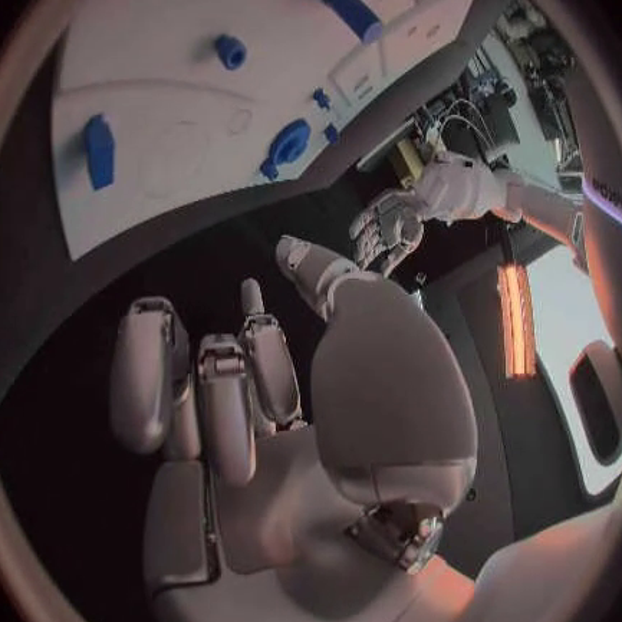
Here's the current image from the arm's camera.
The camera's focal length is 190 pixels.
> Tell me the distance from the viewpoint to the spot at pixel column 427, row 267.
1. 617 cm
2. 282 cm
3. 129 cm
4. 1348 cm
2.
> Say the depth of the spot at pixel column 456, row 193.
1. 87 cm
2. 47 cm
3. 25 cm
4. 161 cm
3.
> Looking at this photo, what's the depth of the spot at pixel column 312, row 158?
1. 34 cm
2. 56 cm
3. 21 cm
1.
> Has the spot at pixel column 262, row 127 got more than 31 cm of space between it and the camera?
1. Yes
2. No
2.
